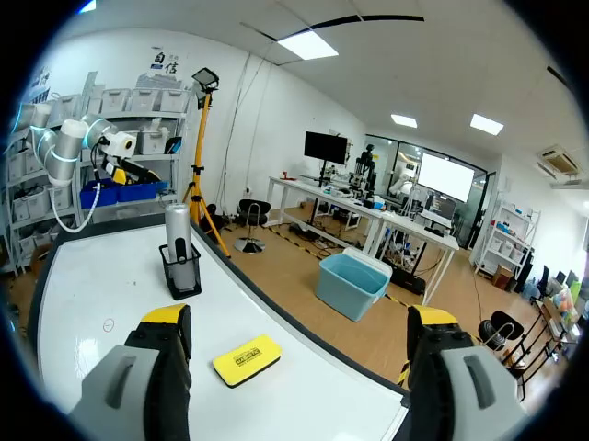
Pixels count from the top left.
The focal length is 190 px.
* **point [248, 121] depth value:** 2.52 metres
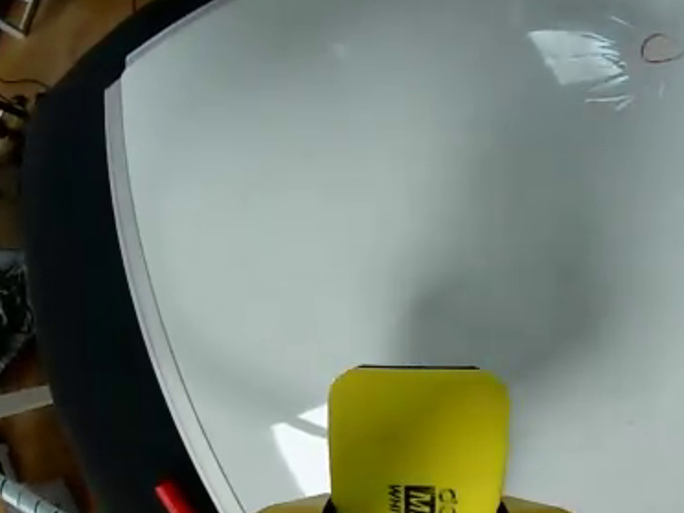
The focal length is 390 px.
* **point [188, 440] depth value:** 0.19 metres
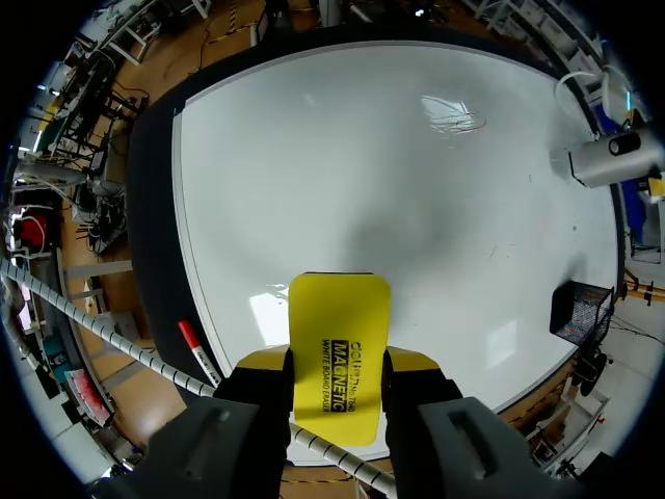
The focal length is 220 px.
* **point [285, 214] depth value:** 0.21 metres
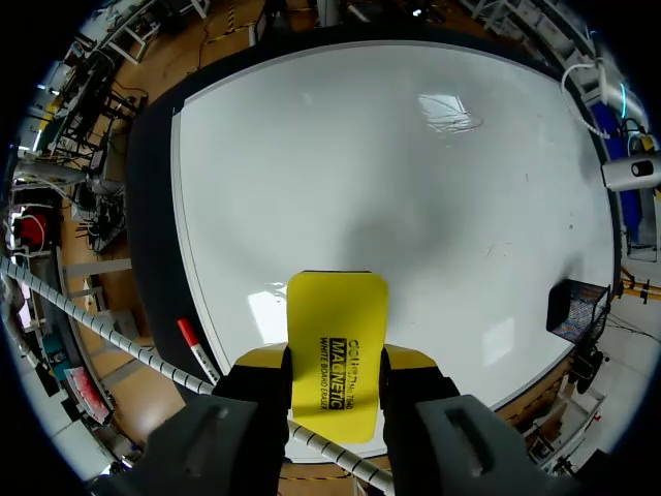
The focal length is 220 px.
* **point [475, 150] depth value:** 0.20 metres
